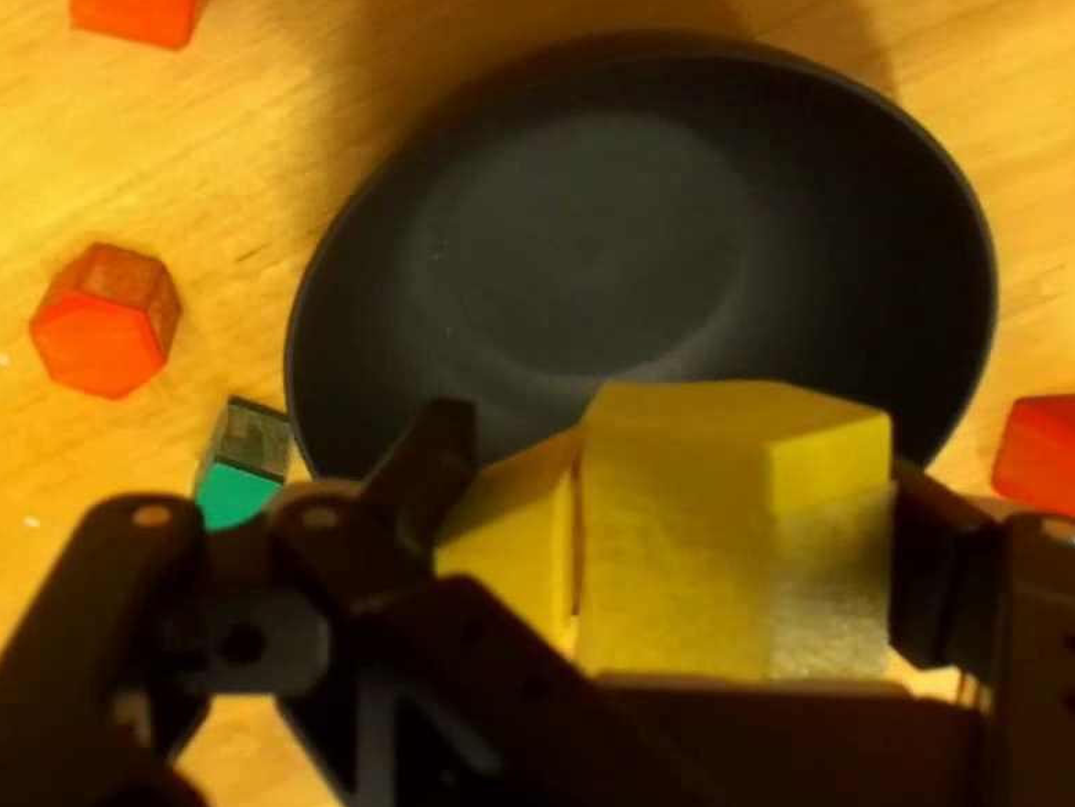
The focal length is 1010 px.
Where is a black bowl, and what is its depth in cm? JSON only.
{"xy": [666, 212], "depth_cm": 28.1}
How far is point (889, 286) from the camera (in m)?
0.256
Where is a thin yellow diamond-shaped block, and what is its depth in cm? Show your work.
Pixel: (728, 564)
Edge pixels: (582, 527), (890, 532)
Apparent size = √((890 − 582)² + (532 − 527)²) = 308 px
Actual size ≈ 4.0 cm
Distance from the camera = focal length × actual size ÷ apparent size = 1010 × 4.0 ÷ 308 = 13.1 cm
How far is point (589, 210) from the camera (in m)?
0.280
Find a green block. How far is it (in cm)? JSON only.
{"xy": [243, 467], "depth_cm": 30.4}
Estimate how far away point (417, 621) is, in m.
0.091
